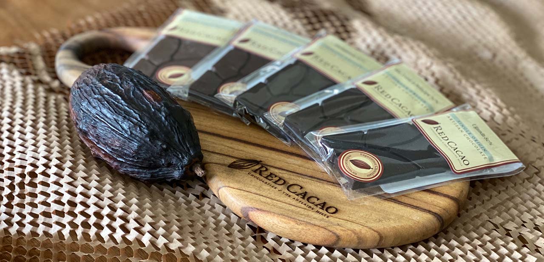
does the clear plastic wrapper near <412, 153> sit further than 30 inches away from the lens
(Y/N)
N
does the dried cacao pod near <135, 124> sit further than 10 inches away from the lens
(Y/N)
Y
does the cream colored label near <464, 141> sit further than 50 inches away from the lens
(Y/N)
N
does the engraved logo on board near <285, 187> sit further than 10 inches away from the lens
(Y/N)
Y
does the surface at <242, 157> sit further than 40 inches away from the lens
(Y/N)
N
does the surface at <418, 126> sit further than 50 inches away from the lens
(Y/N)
N
